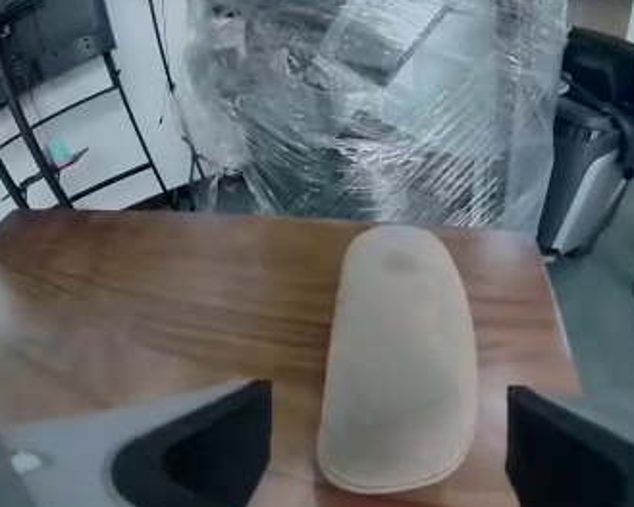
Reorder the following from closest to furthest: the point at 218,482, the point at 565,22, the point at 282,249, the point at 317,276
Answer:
the point at 218,482, the point at 317,276, the point at 282,249, the point at 565,22

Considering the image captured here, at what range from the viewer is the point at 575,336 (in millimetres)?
726

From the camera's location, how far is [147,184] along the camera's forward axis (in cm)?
158.7

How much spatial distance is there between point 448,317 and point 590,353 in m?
1.038

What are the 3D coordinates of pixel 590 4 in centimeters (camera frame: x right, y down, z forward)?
(337.3, -334.7, 196.0)

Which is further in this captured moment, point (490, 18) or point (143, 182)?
point (143, 182)

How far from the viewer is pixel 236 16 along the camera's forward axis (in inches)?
11.11

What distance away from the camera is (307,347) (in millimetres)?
187

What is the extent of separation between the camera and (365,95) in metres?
0.314

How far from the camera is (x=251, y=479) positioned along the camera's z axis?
0.075 meters

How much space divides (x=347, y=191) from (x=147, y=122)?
4.772 feet

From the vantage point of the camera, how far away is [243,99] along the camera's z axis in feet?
1.282

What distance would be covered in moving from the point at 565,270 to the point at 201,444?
4.324ft

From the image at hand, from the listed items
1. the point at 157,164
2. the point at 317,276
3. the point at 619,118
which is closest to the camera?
the point at 317,276

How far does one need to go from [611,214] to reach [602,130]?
0.498 meters

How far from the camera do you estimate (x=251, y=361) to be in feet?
0.615

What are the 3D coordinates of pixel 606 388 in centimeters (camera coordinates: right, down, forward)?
(87.9, 45.1, 58.5)

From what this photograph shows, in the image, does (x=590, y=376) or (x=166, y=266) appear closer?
(x=166, y=266)

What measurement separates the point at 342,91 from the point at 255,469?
0.350 m

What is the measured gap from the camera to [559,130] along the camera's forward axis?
0.634 m

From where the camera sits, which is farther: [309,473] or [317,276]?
[317,276]

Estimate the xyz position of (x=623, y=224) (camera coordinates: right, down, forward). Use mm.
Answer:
(1574, -143, 986)

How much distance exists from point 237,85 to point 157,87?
127.1 centimetres
